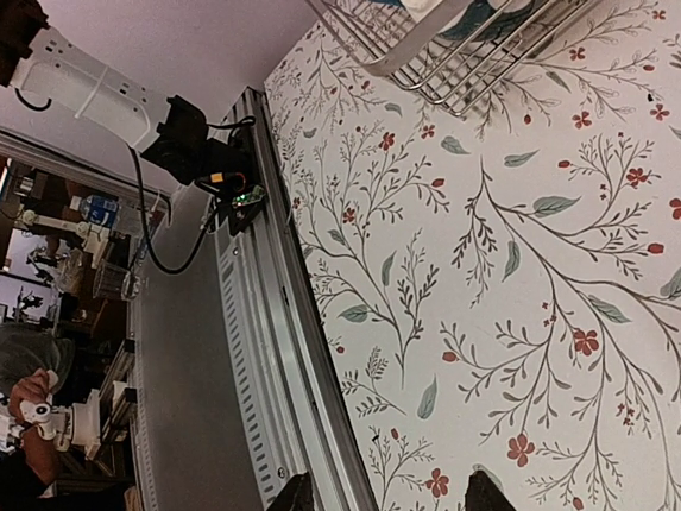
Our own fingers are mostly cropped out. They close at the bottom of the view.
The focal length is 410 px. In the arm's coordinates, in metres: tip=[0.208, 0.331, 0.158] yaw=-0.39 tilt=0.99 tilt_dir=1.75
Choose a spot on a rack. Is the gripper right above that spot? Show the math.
Rack: pixel (453, 74)
Where the gripper would land: (557, 441)
Gap right in the picture ≈ -0.034 m
Gap up in the picture ≈ 0.298 m
Picture right, in the arm's axes = (cos(yaw), sin(yaw)) = (cos(-0.39), sin(-0.39)) = (0.925, -0.380)
Picture up, in the arm's axes = (-sin(yaw), cos(yaw)) = (0.380, 0.925)
Move = gap right × picture right + gap up × picture up = -0.034 × (0.925, -0.380) + 0.298 × (0.380, 0.925) = (0.082, 0.289) m
Target = tip + move = (0.208, 0.331) + (0.082, 0.289) = (0.290, 0.620) m
Length of the move = √(0.082² + 0.289²) = 0.300 m
Lined up (within 0.02 m)? 0.300 ≥ 0.02, so no
